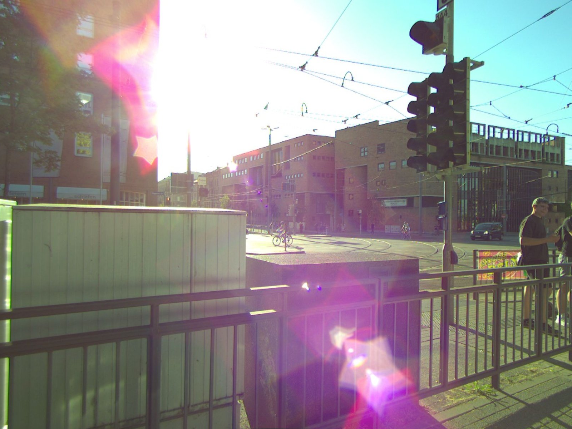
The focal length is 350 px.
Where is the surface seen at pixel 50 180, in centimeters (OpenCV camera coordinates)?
(-1616, -224, 2368)

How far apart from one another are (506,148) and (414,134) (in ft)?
268

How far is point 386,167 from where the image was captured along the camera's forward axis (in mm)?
68153

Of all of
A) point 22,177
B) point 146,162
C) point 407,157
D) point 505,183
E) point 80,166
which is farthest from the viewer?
point 505,183

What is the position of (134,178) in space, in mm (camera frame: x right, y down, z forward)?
(-11586, -2600, 26473)

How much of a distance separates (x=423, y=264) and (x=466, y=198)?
6679 centimetres

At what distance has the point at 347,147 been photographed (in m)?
75.5

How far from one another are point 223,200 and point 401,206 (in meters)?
32.5

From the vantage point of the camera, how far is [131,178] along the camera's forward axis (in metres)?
26.4

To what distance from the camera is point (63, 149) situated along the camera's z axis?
24155 mm

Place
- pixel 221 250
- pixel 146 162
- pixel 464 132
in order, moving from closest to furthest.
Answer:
1. pixel 464 132
2. pixel 221 250
3. pixel 146 162

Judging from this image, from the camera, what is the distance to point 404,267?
477 inches

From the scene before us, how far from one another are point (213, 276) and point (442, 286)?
5966 mm

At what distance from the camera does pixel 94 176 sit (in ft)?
82.5

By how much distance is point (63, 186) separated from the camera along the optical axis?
2397 centimetres

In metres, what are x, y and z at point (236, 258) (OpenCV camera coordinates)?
(-1.99, 1.70, 13.98)

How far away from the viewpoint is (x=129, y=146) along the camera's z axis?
26.4 meters

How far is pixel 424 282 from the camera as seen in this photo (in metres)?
9.07

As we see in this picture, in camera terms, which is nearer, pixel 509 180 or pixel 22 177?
pixel 22 177

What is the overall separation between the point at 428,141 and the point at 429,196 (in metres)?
68.2

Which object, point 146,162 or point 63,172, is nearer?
point 63,172

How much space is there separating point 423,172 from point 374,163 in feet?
220

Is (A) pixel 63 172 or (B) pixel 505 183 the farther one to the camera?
(B) pixel 505 183
